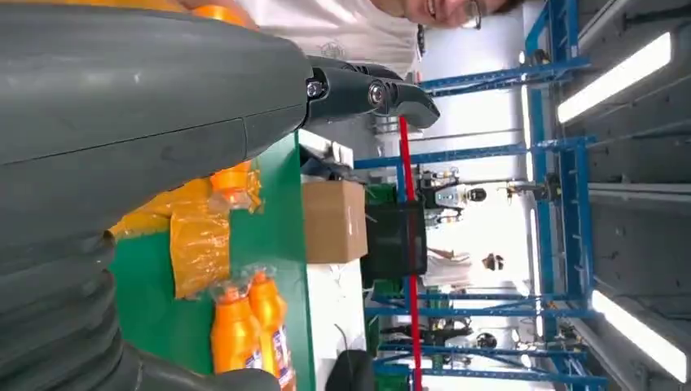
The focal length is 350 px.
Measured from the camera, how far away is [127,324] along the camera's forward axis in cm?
40.4
